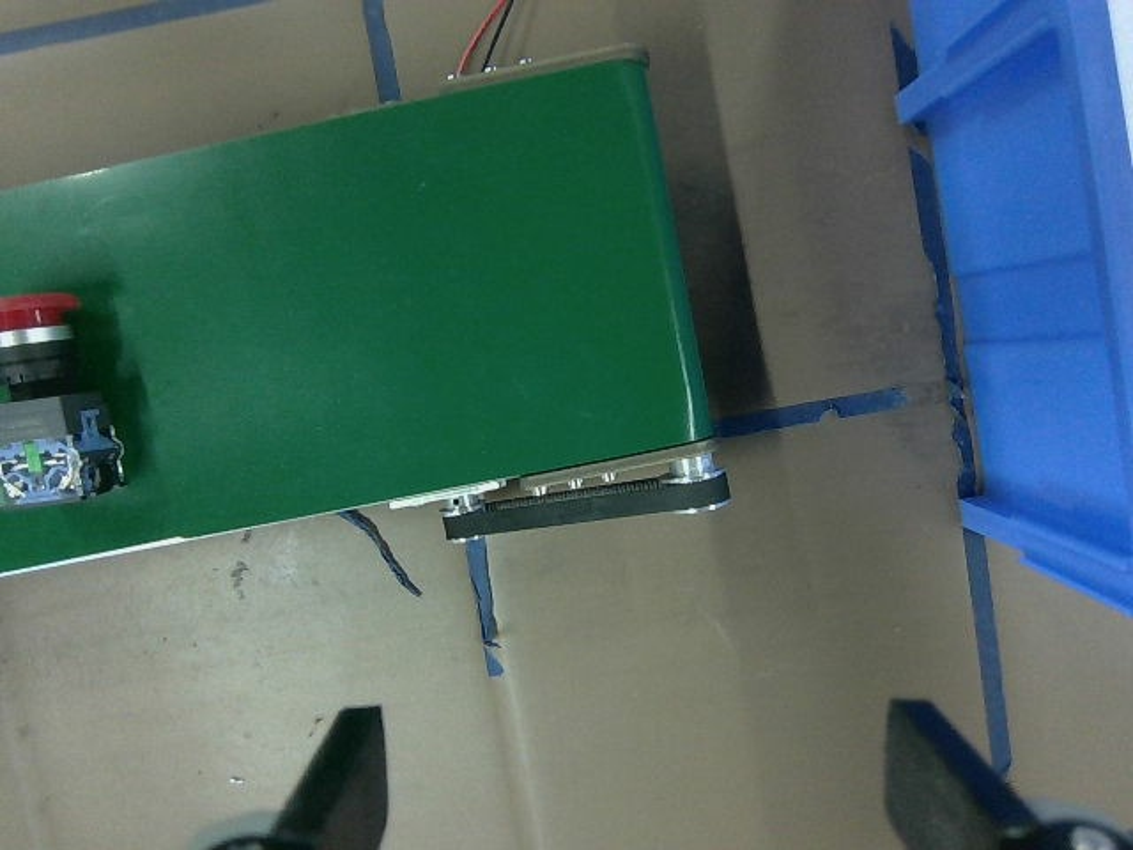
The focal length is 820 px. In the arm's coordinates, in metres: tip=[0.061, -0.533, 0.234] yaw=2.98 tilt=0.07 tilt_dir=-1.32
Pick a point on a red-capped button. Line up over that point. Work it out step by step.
Red-capped button: pixel (25, 310)
Where the gripper would land: (611, 531)
Offset right in the picture ≈ -0.220 m
Offset up in the picture ≈ 0.100 m
Picture right, in the arm's axes = (cos(yaw), sin(yaw)) = (cos(2.98), sin(2.98)) = (-0.987, 0.161)
Picture up, in the arm's axes = (-sin(yaw), cos(yaw)) = (-0.161, -0.987)
Move = offset right × picture right + offset up × picture up = -0.220 × (-0.987, 0.161) + 0.100 × (-0.161, -0.987) = (0.201, -0.134) m
New position = tip + move = (0.061, -0.533) + (0.201, -0.134) = (0.262, -0.667) m
Distance to move = √(0.201² + (-0.134)²) = 0.242 m
Lined up before the move (within 0.02 m)? 0.242 ≥ 0.02, so no
